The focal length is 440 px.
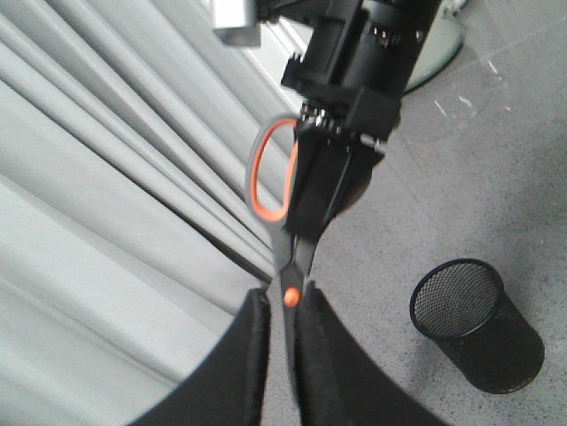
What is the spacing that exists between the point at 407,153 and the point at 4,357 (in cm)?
70.9

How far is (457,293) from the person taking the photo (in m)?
0.429

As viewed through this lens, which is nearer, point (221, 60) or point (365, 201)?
point (365, 201)

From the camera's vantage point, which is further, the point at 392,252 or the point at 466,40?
the point at 466,40

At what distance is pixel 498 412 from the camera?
0.402 metres

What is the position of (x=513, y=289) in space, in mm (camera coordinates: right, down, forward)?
(251, 103, 483)

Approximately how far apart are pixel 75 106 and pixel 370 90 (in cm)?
59.3

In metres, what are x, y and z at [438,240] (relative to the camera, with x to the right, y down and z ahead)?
(0.219, 0.063, 0.620)

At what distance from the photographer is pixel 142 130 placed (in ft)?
2.560

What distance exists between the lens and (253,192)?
300mm

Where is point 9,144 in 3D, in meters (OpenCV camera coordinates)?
(-0.387, -0.072, 0.620)

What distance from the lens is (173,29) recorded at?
0.862 metres

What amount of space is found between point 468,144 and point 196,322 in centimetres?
53.6

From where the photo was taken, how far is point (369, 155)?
257mm

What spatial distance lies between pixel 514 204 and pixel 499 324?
0.251m

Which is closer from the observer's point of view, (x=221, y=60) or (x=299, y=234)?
(x=299, y=234)

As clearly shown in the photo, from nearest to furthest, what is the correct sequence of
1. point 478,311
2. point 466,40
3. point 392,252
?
point 478,311 → point 392,252 → point 466,40

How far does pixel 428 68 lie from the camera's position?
3.262 ft

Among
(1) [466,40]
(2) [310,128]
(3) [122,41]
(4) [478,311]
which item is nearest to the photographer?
(2) [310,128]

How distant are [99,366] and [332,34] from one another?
0.558 m

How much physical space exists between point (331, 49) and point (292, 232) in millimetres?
109

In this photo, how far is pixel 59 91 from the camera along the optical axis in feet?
2.226

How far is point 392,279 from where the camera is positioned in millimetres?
624
